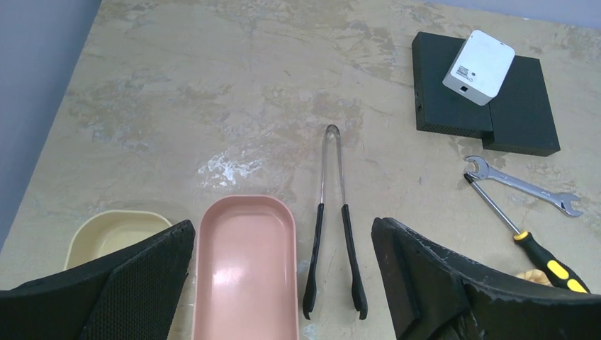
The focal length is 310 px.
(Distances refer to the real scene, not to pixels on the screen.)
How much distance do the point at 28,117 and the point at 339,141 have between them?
380 millimetres

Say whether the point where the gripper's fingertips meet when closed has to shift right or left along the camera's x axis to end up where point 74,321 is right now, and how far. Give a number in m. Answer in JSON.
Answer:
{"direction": "left", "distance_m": 0.045}

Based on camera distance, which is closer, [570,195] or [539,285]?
[539,285]

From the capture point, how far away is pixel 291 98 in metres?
0.425

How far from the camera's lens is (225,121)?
0.402 m

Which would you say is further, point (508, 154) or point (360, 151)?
point (508, 154)

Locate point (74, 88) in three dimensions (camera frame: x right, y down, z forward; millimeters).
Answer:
(-301, -109, 393)

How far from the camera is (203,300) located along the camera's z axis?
327 mm

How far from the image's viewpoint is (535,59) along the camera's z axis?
1.547 ft

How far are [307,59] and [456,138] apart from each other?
24.5 cm

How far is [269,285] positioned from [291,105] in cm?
23.5

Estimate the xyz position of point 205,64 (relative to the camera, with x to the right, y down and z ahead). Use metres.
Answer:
(-0.141, -0.153, 0.427)

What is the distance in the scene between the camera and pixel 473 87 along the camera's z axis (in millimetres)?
412

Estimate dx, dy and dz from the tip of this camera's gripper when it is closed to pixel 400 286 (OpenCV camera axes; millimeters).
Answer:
(47, 22, -25)

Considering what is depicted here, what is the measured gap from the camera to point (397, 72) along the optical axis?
46.3 cm

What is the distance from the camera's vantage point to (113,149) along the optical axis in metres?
0.372

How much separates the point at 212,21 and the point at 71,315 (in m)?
0.473

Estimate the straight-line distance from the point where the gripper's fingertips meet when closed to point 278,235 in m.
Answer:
0.220

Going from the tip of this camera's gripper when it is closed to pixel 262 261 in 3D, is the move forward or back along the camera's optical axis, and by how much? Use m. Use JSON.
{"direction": "forward", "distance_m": 0.201}

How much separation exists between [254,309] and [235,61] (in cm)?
33.0

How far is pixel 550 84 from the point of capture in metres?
0.492

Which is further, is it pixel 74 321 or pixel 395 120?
pixel 395 120

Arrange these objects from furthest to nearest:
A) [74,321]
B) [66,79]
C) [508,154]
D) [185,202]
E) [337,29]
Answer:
[337,29] → [508,154] → [66,79] → [185,202] → [74,321]

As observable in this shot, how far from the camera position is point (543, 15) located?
534 millimetres

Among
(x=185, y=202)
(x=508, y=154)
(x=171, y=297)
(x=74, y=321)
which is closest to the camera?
(x=74, y=321)

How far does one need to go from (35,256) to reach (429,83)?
524 millimetres

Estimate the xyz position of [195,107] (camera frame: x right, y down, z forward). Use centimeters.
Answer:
(-14.5, -8.7, 40.4)
